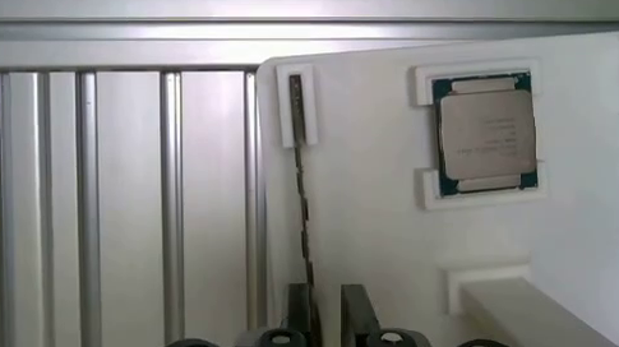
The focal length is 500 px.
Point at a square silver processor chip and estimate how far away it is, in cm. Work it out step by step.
Position in the image: (486, 115)
Edge pixels: (483, 77), (490, 190)
Size in the image = √((490 - 483)² + (190 - 77)²) = 113 px
Actual size ≈ 5.0 cm
Distance from the camera = focal length · actual size / size in the image = 500 · 5.0 / 113 = 22.1 cm
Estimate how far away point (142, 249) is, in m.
0.241
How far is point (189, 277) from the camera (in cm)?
24.2
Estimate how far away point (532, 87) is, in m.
0.225
